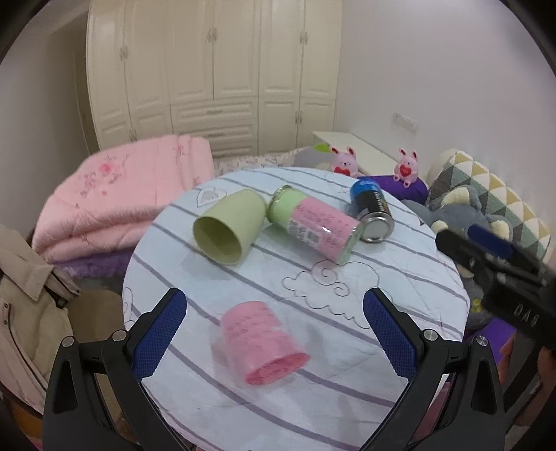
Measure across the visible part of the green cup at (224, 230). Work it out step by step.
Actual size ≈ 11.5 cm
Opposite edges: (207, 255), (252, 191)
Apparent size = √((252 - 207)² + (255 - 191)²) = 78 px
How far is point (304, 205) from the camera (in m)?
0.292
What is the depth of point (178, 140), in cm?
128.0
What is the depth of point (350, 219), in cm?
27.0
